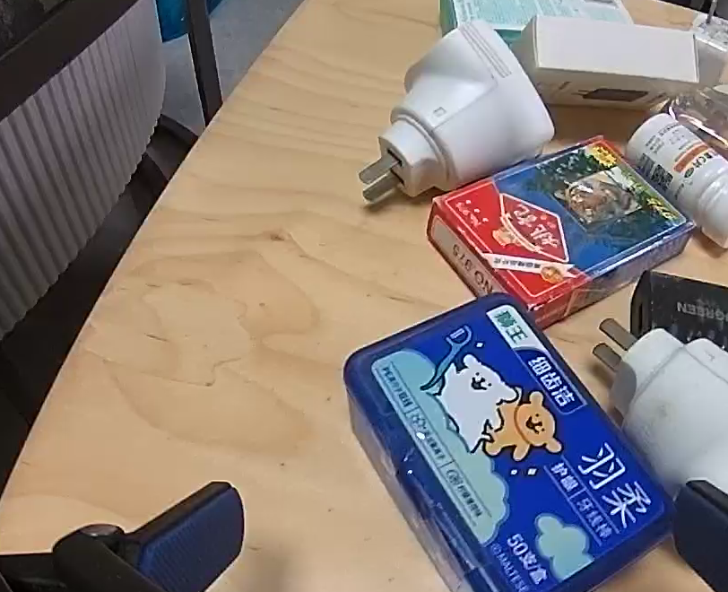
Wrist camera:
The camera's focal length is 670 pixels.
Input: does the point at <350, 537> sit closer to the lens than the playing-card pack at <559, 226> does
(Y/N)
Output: Y
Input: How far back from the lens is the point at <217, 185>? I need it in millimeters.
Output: 277
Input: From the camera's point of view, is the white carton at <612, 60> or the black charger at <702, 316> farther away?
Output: white carton
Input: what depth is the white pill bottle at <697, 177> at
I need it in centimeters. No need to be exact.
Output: 24
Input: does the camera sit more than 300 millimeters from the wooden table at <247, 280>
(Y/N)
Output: N
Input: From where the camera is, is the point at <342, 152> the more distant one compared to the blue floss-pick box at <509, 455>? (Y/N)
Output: Y
